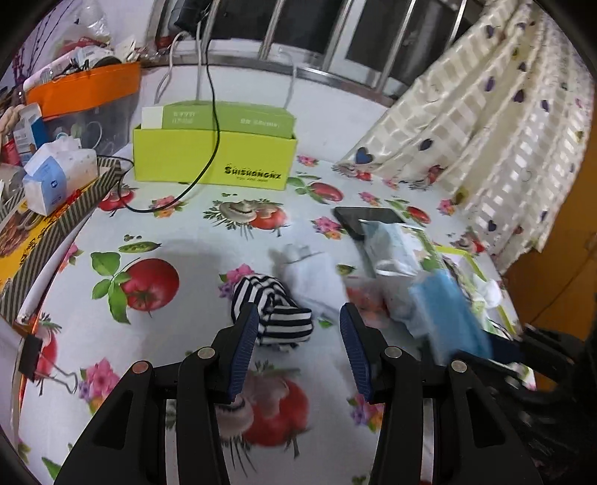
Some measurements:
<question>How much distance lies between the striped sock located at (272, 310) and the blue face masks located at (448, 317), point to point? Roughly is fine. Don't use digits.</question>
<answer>Five inches.</answer>
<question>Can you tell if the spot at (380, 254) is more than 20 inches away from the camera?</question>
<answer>No.</answer>
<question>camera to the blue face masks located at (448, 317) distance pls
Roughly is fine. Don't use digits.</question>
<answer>Five inches.</answer>
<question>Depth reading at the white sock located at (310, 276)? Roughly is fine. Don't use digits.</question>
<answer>Nine inches.</answer>
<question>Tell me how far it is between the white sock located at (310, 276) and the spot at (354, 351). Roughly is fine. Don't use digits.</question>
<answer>Five inches.</answer>
